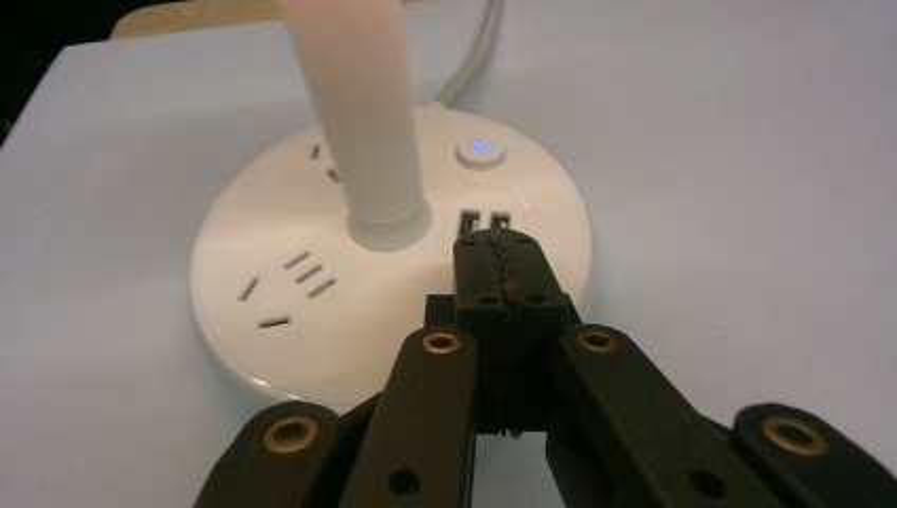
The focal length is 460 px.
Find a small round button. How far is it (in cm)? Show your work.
Location: (481, 153)
Opposite edges: (458, 154), (504, 154)
Apparent span = 504 - 458 = 46 px
Physical span: about 1.5 cm
Depth = focal length * physical span / apparent span = 460 * 1.5 / 46 = 15.0 cm
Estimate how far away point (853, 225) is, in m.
0.165
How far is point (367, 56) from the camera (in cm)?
8.8
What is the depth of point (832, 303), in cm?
14.6
